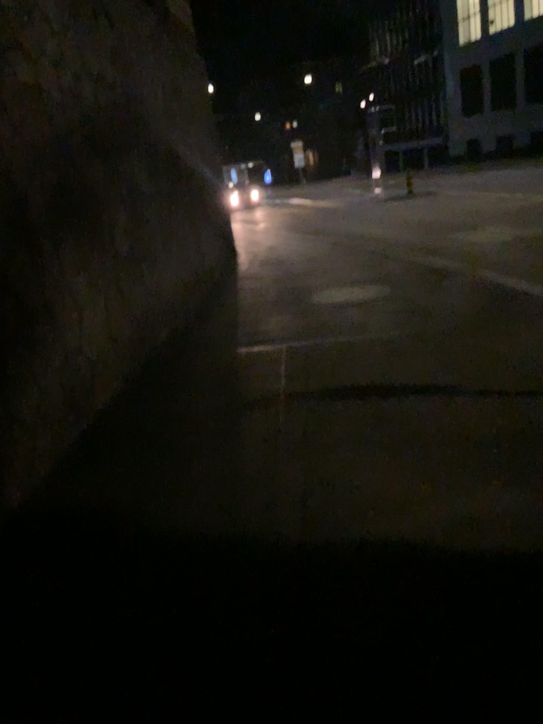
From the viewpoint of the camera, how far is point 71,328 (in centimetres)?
409

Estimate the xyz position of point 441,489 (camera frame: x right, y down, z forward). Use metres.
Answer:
(0.79, 0.62, 2.79)

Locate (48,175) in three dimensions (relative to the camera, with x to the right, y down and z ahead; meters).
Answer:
(-1.47, -1.19, 4.03)

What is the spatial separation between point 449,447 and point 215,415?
4.95 ft

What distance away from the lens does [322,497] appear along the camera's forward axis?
2.83 m

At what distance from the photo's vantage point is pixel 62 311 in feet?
13.0

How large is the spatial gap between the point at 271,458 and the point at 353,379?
1328 millimetres

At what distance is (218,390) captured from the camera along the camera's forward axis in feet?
14.4

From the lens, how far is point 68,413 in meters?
3.84

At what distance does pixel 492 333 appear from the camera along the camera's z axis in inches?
185

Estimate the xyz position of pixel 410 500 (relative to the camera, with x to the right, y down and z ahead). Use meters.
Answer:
(0.63, 0.66, 2.72)

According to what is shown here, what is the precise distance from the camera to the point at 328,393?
4172 mm

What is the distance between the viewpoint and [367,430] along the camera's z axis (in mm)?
3508

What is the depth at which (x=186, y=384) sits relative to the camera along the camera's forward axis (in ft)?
14.9
